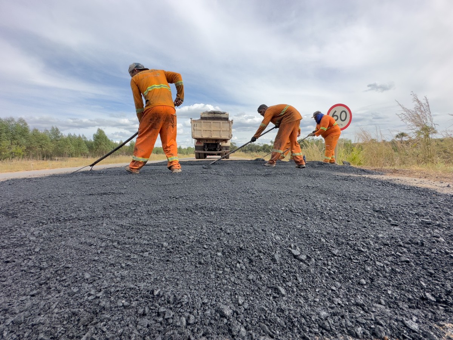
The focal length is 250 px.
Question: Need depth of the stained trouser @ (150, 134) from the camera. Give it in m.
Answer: About 3.95 meters from the camera.

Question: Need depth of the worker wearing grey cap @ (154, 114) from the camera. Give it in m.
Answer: About 3.89 meters from the camera.

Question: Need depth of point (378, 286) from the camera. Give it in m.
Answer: About 1.58 meters from the camera.

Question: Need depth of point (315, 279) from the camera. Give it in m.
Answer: About 1.61 meters from the camera.

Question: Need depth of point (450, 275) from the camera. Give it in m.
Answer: About 1.61 meters from the camera.

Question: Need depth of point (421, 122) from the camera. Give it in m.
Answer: About 5.50 meters from the camera.

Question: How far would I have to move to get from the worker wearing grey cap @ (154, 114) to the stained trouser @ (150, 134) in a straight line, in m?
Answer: About 0.32 meters, straight-line.

